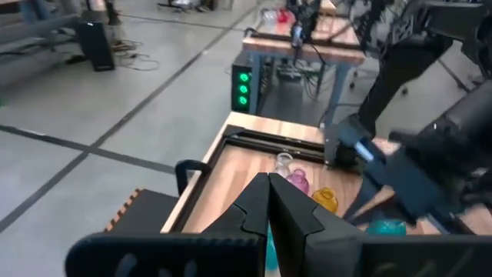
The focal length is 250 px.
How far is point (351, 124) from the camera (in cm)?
28.9
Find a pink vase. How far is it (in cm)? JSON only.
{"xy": [300, 177], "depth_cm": 55.1}
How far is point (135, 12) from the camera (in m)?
5.487
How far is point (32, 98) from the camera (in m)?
2.578
